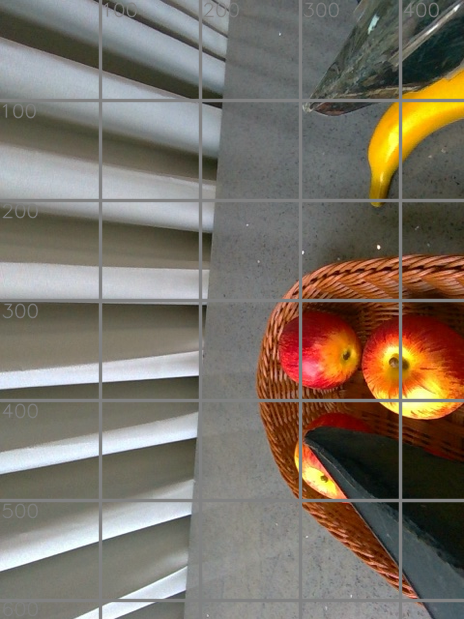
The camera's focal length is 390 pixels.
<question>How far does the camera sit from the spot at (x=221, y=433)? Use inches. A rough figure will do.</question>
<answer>25</answer>
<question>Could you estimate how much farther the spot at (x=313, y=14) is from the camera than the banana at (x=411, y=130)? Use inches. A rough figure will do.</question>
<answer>5</answer>
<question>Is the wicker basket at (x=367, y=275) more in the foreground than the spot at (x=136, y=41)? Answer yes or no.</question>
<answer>yes</answer>
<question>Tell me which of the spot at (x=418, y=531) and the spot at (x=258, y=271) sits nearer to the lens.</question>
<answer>spot at (x=418, y=531)</answer>
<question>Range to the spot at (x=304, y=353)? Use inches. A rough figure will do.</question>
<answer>13</answer>
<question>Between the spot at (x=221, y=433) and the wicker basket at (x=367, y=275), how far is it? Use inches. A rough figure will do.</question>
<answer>17</answer>
